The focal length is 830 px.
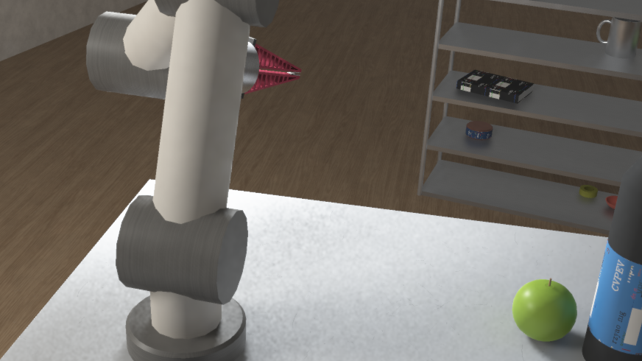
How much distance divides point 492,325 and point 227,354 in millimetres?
339

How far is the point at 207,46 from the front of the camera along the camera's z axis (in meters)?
0.88

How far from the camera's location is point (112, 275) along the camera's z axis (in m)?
1.10

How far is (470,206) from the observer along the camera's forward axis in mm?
2642

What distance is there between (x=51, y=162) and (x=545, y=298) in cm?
214.6

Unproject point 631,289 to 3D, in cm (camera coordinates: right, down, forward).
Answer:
(33.9, 11.9, 91.0)

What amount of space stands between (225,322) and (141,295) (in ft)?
0.52

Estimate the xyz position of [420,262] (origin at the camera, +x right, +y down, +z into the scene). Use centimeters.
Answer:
(14.0, 11.5, 117.1)

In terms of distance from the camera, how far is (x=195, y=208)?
0.89 meters

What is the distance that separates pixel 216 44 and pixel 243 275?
364 mm

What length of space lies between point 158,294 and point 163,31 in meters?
0.30

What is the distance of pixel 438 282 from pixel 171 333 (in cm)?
38.0

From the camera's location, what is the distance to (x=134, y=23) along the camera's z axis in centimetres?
102.6

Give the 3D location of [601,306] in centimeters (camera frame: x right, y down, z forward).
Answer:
(32.0, 14.4, 95.0)

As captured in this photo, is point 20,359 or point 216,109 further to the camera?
point 20,359

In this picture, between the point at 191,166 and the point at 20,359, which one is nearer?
the point at 191,166

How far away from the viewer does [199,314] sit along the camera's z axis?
928 millimetres

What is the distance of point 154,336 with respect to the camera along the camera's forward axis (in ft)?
3.08

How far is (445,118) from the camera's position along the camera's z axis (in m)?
2.82

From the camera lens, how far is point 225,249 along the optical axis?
0.89 metres
